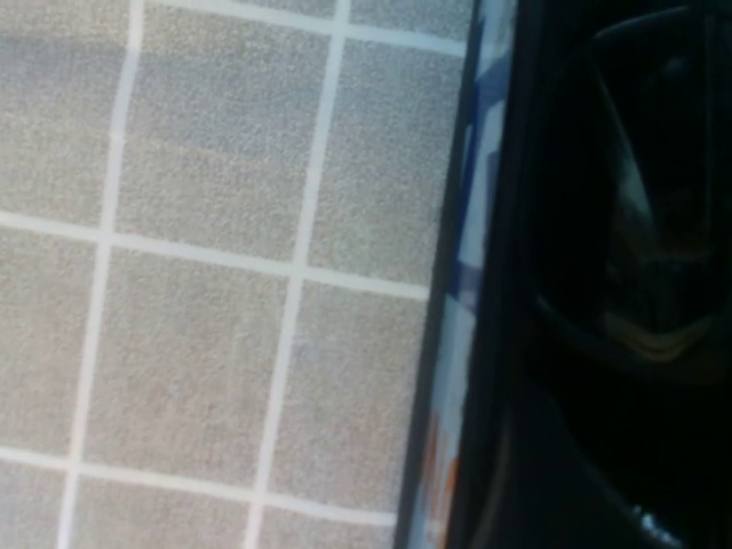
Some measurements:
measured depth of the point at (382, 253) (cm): 14
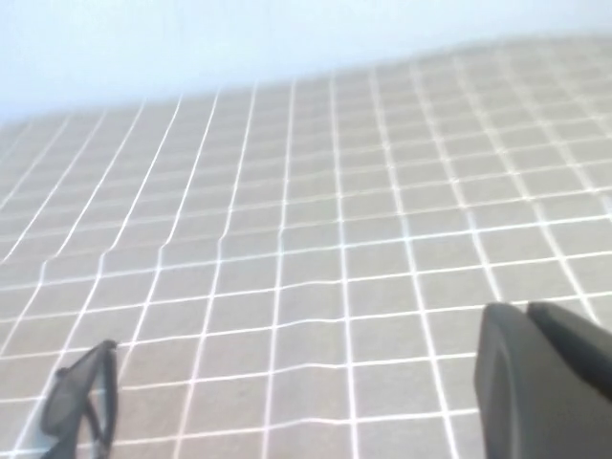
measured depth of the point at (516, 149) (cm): 54
